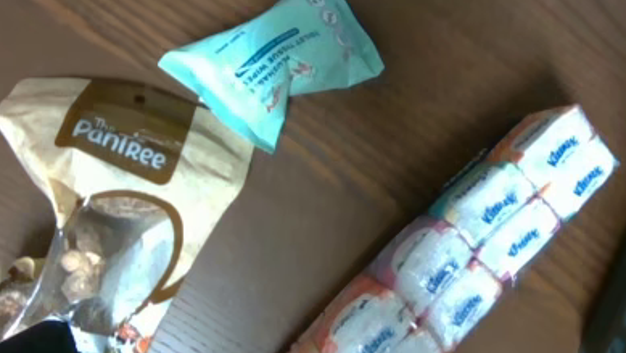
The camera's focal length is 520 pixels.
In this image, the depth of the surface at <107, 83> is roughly 14in.
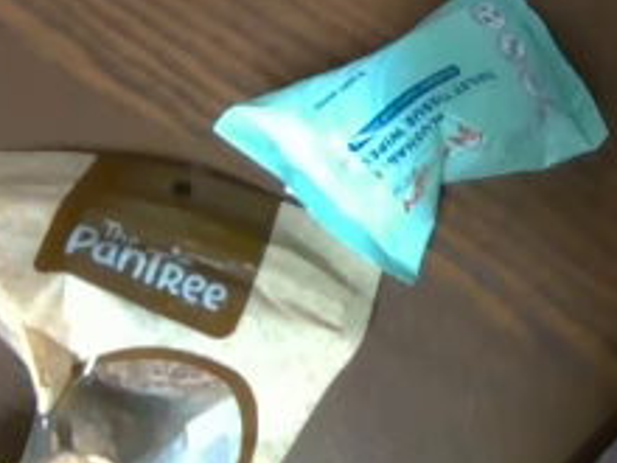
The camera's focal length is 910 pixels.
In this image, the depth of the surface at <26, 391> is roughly 15in.
